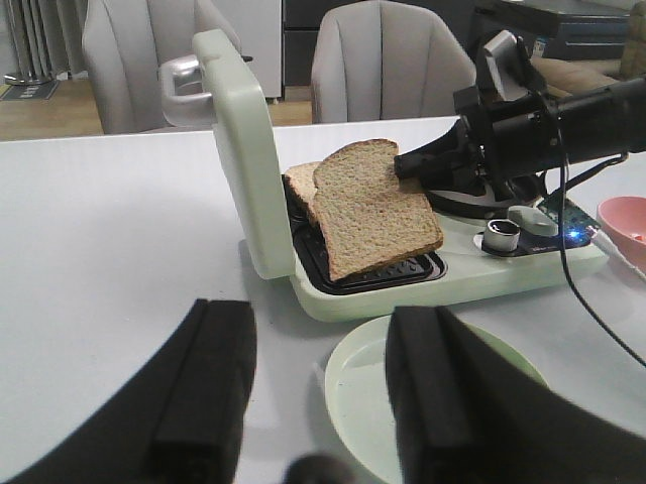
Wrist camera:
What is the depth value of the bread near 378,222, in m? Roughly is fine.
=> 0.45 metres
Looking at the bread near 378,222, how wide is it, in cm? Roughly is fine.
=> 10 centimetres
